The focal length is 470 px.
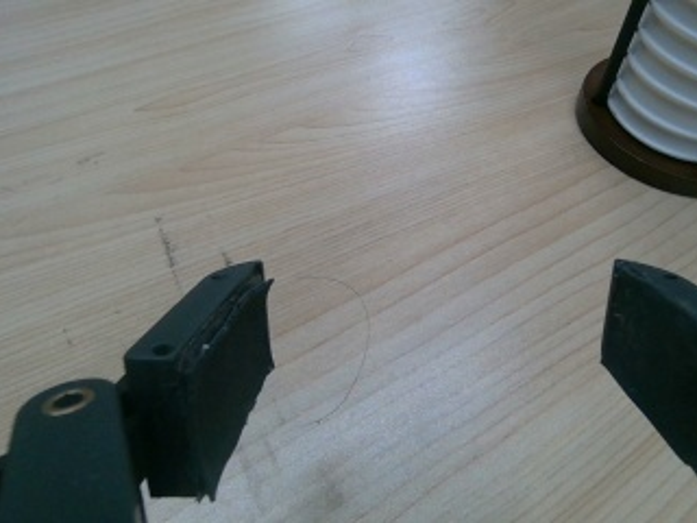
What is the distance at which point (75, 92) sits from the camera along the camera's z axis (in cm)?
27.1

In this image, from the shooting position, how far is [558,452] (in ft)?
0.494

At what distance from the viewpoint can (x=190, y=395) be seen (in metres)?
0.068

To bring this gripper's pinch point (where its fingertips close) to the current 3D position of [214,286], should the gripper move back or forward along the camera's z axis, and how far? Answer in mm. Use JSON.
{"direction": "back", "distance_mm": 25}

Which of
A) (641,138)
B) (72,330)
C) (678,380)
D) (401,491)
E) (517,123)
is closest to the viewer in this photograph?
(678,380)

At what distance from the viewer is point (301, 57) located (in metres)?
0.283

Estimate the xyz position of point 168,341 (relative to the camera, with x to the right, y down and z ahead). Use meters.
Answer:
(-0.026, 0.012, 0.071)

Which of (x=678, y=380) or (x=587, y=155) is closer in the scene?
(x=678, y=380)

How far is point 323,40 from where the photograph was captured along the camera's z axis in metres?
0.294

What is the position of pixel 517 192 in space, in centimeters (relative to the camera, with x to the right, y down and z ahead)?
(8.0, -3.2, 21.6)

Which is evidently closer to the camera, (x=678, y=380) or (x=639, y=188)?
(x=678, y=380)

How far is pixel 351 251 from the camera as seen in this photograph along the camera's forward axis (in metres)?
0.201

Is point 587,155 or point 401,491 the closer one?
point 401,491

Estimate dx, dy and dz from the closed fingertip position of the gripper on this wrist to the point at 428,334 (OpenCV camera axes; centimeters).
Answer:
(1.1, 2.0, 6.5)

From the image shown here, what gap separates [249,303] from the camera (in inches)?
3.40

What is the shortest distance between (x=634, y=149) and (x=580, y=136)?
3.0 cm

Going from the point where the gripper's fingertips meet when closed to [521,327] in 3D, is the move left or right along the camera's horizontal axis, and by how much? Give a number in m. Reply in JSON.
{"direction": "right", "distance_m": 0.048}

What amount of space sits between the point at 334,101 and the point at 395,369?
0.156 m

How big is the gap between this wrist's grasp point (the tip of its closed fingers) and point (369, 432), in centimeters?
6.9

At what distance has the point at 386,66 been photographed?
27.6 cm

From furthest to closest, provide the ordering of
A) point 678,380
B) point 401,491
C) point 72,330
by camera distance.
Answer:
point 72,330 → point 401,491 → point 678,380

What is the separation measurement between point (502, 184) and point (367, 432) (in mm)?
131

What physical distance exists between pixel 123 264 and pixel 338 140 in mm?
115

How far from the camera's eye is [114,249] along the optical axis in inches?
8.16

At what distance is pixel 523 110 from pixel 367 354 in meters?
0.165

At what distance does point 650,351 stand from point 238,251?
16.1cm

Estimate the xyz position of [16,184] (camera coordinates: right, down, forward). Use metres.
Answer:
(-0.153, -0.036, 0.232)
